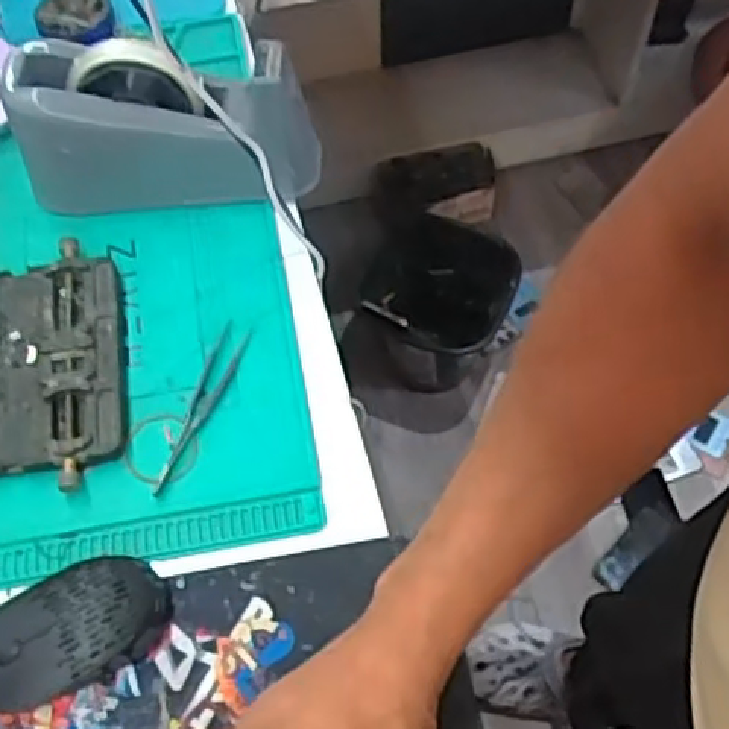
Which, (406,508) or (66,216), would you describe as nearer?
(66,216)

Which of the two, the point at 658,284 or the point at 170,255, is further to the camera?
the point at 170,255

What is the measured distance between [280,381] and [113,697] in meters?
0.215

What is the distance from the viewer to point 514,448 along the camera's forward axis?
41.6 cm

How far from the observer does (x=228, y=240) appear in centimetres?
67.6

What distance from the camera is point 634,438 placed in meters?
0.408

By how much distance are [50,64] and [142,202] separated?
11.1 cm

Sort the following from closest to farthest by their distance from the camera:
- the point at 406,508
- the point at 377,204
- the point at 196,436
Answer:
the point at 196,436, the point at 406,508, the point at 377,204

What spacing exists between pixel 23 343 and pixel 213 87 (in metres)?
0.217

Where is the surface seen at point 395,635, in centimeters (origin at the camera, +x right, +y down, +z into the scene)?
(1.4, 12.5, 44.3)

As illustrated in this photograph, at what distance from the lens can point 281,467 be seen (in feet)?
1.900

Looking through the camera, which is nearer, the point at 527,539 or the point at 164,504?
the point at 527,539

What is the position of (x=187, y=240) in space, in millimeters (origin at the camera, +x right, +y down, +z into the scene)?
(-127, -89, 677)

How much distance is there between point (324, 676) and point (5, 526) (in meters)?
0.237

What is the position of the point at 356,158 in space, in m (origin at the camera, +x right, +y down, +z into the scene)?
(-0.015, -0.347, 1.600)

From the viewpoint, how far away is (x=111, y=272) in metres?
0.650

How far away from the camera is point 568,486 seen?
0.419m

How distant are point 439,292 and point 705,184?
1082 mm

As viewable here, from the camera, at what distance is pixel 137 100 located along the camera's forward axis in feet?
2.054

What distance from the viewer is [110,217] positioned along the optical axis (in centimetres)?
68.2

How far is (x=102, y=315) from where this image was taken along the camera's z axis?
0.622 meters

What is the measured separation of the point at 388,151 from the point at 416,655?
127.0 cm

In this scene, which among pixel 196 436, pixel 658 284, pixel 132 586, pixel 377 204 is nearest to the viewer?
pixel 658 284
